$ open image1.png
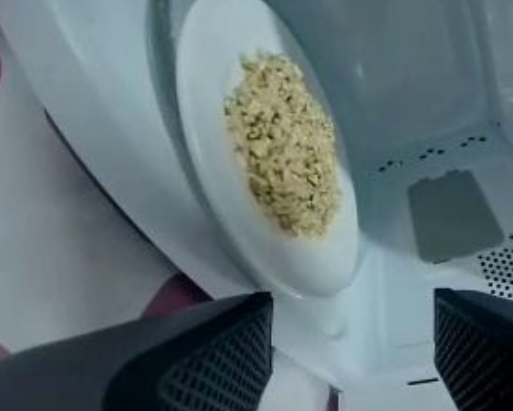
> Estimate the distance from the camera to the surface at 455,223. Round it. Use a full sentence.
The camera is separated from the surface at 455,223 by 20 cm.
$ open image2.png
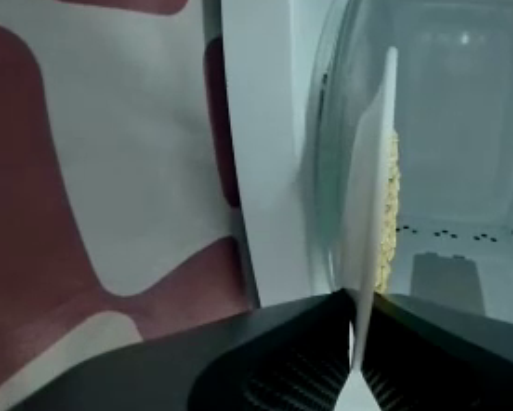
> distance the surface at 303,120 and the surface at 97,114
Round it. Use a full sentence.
The estimated distance from the surface at 97,114 to the surface at 303,120 is 7 cm.
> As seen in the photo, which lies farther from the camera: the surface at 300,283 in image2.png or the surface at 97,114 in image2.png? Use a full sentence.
Checking the surface at 300,283 in image2.png against the surface at 97,114 in image2.png, the farther from the camera turns out to be the surface at 300,283 in image2.png.
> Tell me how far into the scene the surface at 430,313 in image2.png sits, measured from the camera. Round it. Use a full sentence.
The distance between the lens and the surface at 430,313 in image2.png is 8 cm.
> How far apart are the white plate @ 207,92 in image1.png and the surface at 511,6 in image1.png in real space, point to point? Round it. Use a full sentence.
The real-world distance between the white plate @ 207,92 in image1.png and the surface at 511,6 in image1.png is approximately 26 cm.
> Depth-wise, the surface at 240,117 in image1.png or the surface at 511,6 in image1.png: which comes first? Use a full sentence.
Comparing how far the surface at 240,117 in image1.png and the surface at 511,6 in image1.png are from the camera, the nearer is the surface at 240,117 in image1.png.
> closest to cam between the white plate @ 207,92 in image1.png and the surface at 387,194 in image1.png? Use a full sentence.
Of the white plate @ 207,92 in image1.png and the surface at 387,194 in image1.png, the one in front from the camera's view is the white plate @ 207,92 in image1.png.
